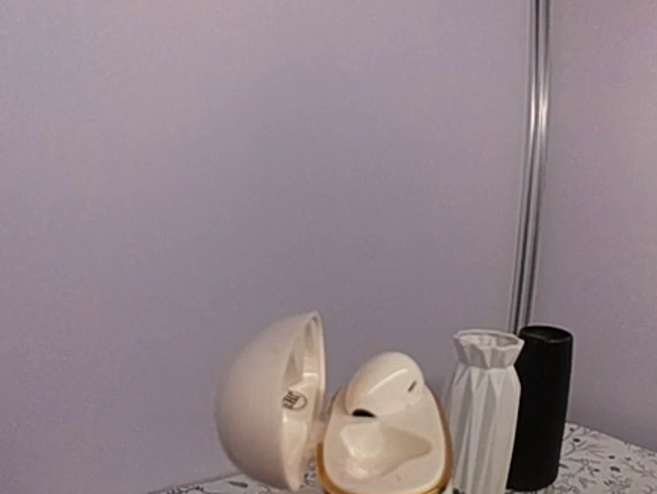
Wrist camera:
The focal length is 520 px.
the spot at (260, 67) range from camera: 23.3 inches.
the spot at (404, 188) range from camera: 29.3 inches.
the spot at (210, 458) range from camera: 24.0 inches.
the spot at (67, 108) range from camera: 18.6 inches.
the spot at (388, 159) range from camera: 28.4 inches.
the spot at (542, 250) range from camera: 36.0 inches.
